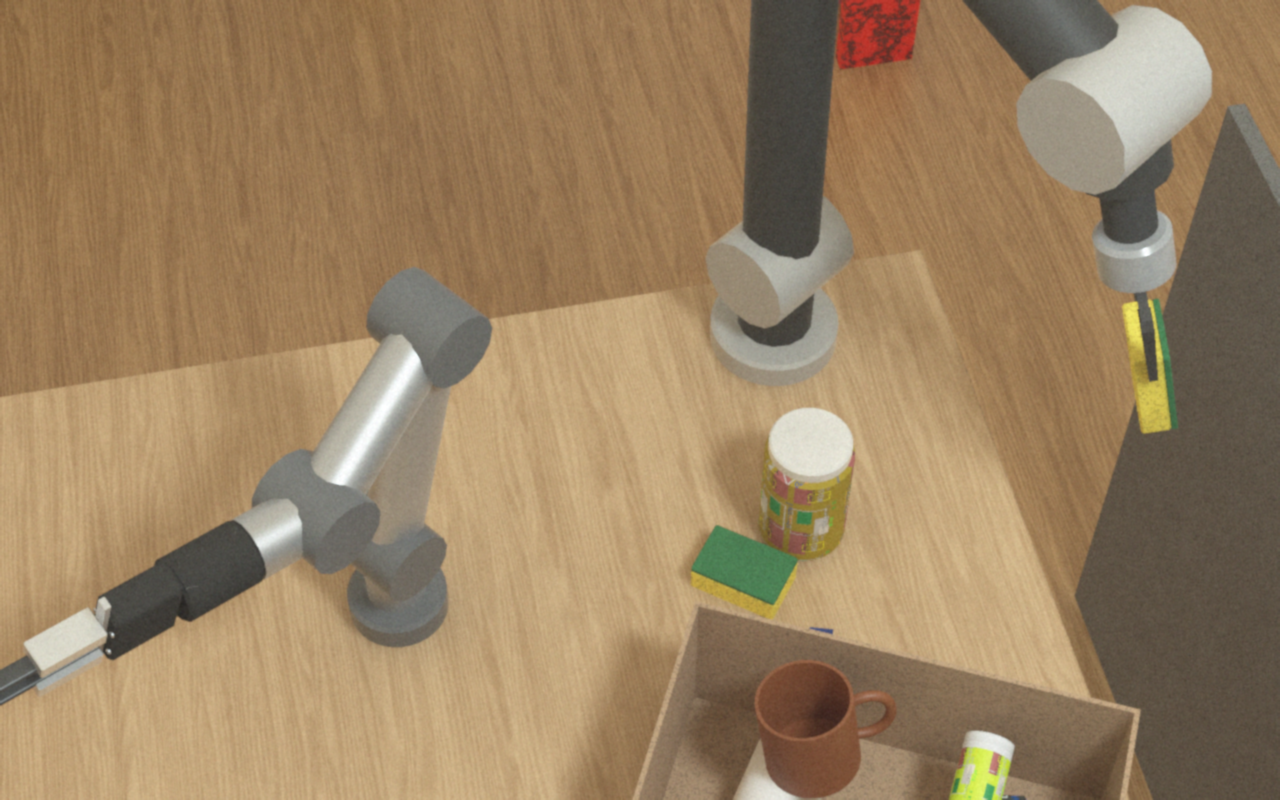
In this image, the depth of the sponge near x=1148, y=392 is roughly 1.9 m.
Seen from the camera, the spot at pixel x=52, y=22 lies at a depth of 3.9 m.
From the viewpoint of this photo, the spot at pixel x=846, y=762 is 1.9 m away.
A string stretched from the mug near x=809, y=713 to the sponge near x=1148, y=392 would measure 0.4 m.
